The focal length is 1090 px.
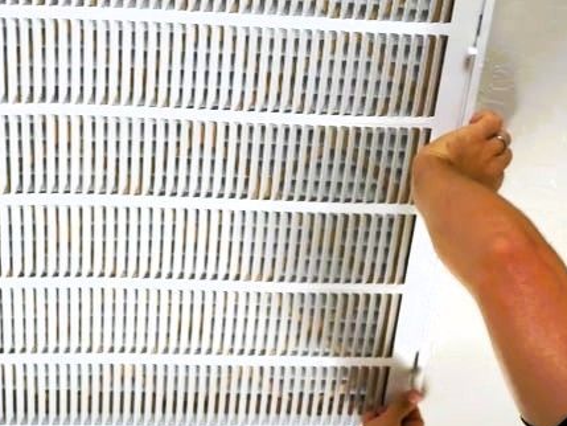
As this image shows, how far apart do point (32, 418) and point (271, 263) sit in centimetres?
41

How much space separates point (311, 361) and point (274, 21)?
0.50 m

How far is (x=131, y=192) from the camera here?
138cm

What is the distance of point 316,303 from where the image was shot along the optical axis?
4.87 ft

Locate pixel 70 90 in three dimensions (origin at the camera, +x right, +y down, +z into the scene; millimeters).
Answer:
(-255, -146, 1308)

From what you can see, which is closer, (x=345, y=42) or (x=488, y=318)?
(x=488, y=318)

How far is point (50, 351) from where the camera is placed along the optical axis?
1.49m

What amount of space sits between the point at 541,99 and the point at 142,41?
0.51 meters

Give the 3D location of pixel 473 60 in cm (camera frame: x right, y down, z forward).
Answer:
(23, -18, 132)

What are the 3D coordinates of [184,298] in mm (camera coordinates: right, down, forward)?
(-133, 114, 1469)

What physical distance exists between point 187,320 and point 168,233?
139 millimetres

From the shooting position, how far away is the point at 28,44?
128 cm

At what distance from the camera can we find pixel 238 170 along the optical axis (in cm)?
138

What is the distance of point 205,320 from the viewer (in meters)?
1.49

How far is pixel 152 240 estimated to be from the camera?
1424mm

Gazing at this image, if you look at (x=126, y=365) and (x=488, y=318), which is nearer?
(x=488, y=318)

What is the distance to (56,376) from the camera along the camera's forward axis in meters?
1.52

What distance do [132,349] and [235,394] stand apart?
0.54ft

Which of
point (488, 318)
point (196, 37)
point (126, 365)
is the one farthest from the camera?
point (126, 365)

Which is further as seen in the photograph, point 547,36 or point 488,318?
point 547,36

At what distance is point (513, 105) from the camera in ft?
4.57

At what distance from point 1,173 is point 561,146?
72 cm

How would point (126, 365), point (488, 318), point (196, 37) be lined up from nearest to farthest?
point (488, 318)
point (196, 37)
point (126, 365)
